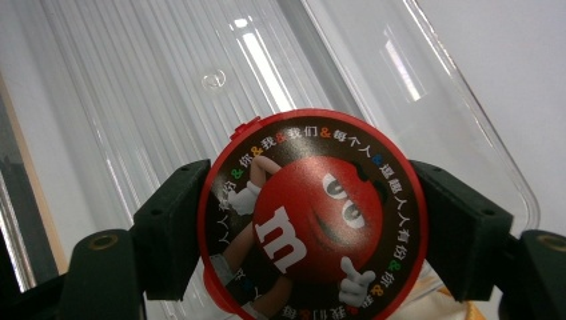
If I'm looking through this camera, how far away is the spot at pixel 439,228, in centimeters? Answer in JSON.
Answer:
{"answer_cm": 7.1}
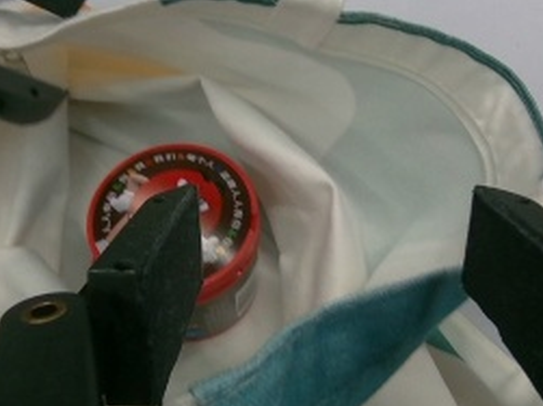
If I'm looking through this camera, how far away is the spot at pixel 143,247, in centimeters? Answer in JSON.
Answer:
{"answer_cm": 7.5}
